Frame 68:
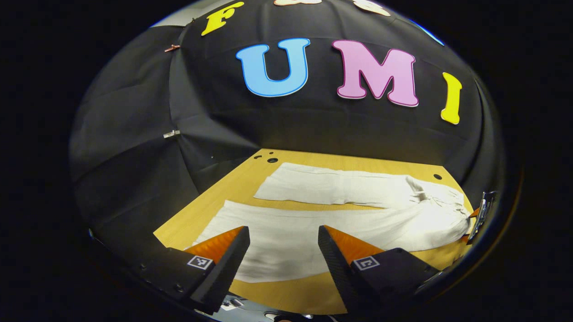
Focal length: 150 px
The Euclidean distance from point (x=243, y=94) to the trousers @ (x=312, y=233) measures 67 cm.
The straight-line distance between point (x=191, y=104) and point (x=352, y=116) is 84 cm.
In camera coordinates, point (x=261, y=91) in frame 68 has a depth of 55 cm.
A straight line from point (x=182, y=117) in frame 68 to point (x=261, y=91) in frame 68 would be 50 cm long.
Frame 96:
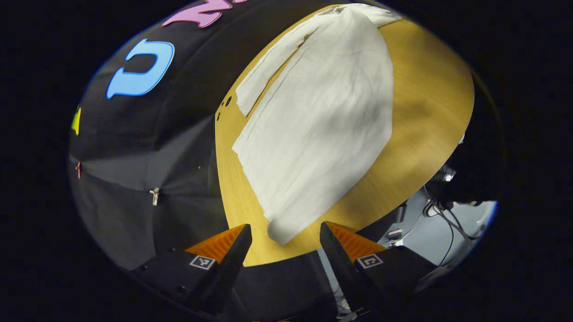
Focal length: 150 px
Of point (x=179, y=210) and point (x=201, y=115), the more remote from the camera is point (x=201, y=115).
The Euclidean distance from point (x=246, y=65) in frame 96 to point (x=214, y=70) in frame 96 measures 16 cm.
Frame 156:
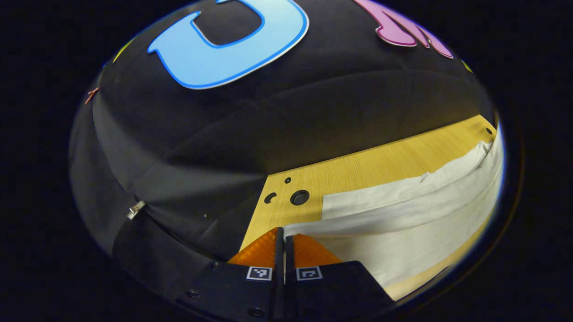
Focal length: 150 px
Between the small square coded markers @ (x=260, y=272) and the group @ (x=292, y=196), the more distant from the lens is the group.
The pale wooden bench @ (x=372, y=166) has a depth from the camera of 34 cm.
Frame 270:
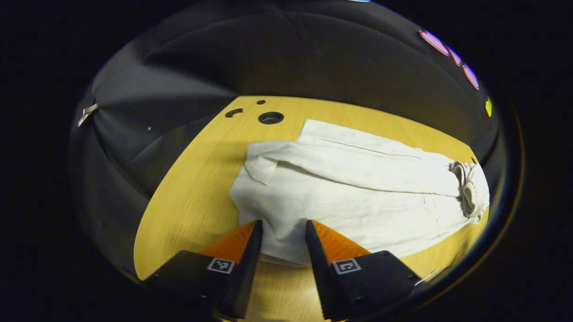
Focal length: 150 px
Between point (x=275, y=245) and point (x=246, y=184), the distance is 9 cm.
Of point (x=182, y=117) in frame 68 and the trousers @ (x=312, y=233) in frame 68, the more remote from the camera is point (x=182, y=117) in frame 68.
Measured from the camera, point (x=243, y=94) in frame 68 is 59 cm away.
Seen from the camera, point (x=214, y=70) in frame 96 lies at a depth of 45 cm.
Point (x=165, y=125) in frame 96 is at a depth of 50 cm.
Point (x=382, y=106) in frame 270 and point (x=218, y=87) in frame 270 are 44 cm apart.
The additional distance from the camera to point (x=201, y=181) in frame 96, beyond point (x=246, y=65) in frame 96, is 14 cm.
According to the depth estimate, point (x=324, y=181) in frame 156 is 38 cm from the camera.
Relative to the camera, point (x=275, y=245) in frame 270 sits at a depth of 12 cm.
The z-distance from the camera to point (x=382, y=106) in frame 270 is 29 cm.
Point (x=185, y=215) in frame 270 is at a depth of 14 cm.
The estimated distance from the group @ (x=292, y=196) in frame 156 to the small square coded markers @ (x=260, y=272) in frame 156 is 34 cm.
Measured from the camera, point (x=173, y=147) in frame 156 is 34 cm away.
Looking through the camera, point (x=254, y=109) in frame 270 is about 32 cm away.
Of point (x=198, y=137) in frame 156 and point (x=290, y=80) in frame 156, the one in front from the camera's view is point (x=290, y=80) in frame 156.
